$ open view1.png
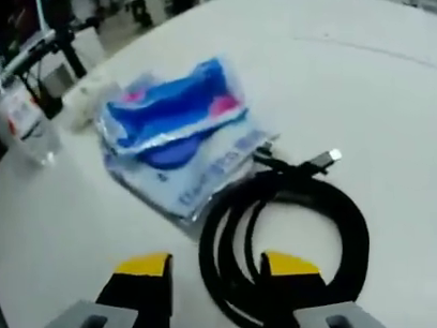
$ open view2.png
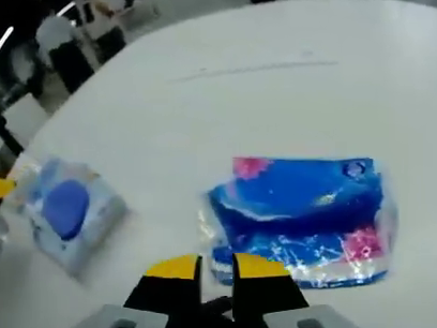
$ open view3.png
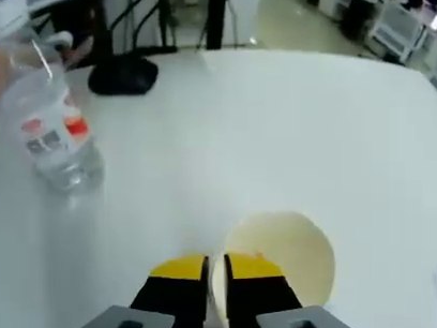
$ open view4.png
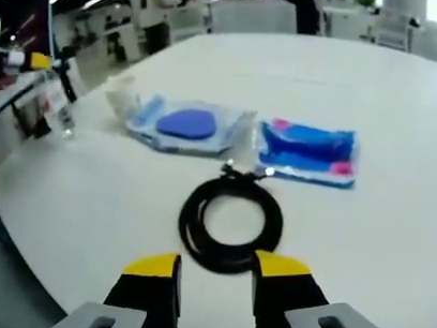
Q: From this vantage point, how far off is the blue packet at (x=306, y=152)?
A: Around 275mm.
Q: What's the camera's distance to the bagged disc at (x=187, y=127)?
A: Around 355mm.
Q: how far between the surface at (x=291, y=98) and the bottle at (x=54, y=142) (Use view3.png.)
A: Around 284mm.
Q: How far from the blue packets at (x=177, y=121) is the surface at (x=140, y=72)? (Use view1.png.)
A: Around 223mm.
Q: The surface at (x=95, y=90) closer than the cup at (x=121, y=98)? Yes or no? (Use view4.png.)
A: No.
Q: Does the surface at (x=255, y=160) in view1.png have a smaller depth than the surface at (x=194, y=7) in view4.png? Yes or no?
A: Yes.
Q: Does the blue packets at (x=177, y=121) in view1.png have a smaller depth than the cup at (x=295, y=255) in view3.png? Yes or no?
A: No.
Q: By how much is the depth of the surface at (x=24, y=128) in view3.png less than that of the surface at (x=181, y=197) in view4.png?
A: 168mm.
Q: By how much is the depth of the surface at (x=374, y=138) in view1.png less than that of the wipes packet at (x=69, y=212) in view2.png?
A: 58mm.
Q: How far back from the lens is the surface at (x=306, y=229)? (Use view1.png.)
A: Around 138mm.
